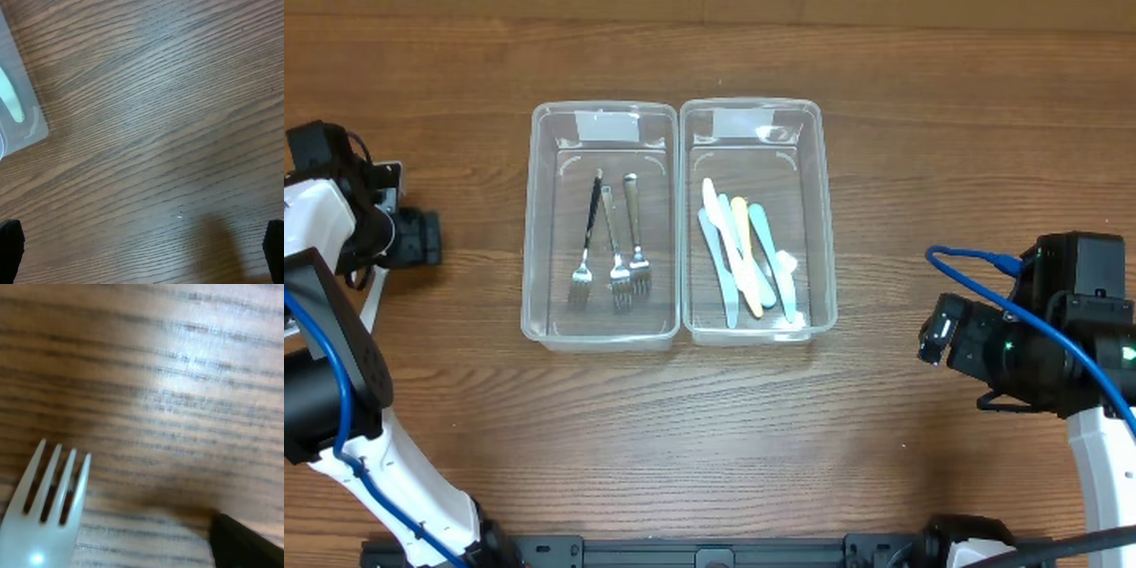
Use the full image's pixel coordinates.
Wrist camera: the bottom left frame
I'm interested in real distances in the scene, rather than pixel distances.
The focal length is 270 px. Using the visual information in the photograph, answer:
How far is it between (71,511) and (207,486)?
1.90 inches

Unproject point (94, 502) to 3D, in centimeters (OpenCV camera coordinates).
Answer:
(-1.7, 2.7, 9.5)

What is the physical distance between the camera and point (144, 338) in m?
0.083

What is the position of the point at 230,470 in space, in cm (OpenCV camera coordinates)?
(3.0, 1.5, 9.8)

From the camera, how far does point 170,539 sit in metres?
0.102

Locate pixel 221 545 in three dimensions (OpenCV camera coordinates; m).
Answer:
(0.025, 0.039, 0.091)

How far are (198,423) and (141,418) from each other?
0.74 inches

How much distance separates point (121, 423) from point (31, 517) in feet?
0.147

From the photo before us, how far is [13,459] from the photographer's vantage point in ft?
0.287

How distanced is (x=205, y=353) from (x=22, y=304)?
0.189 ft

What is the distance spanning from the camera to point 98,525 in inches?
3.82

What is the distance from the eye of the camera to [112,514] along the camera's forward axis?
97 mm

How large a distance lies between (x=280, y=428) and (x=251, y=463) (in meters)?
0.015

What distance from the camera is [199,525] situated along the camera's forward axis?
0.102 m

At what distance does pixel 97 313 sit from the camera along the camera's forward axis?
8.0 cm

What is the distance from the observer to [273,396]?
0.305 ft

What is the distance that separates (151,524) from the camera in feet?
0.326
